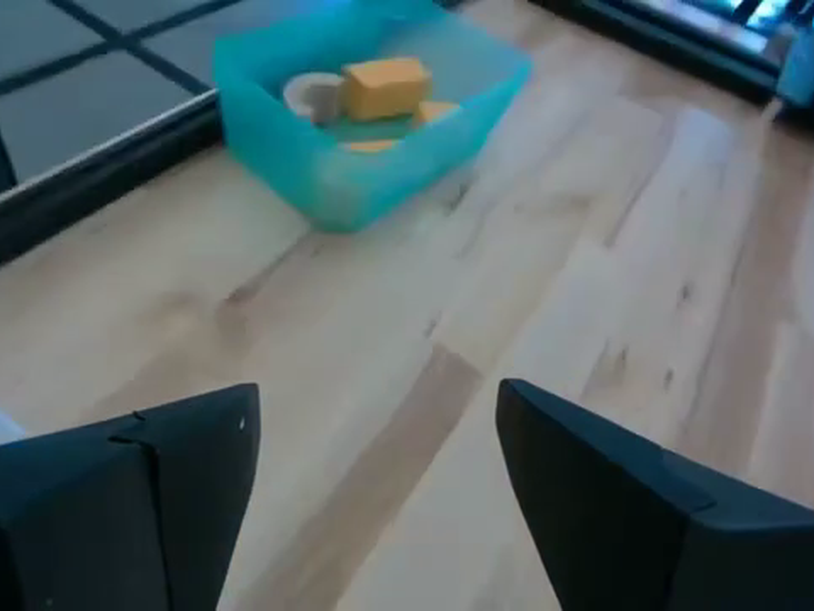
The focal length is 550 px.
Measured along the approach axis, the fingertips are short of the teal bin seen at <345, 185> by 20.2cm.
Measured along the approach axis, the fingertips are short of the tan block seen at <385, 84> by 32.0cm.
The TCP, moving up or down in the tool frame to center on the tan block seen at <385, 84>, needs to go 7.4cm up.
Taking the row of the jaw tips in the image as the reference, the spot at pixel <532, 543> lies below it.
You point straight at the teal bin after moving 0.3cm to the left and 1.8cm up.
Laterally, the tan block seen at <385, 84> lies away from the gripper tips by 2.8cm to the right.
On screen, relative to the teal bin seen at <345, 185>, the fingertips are lower.
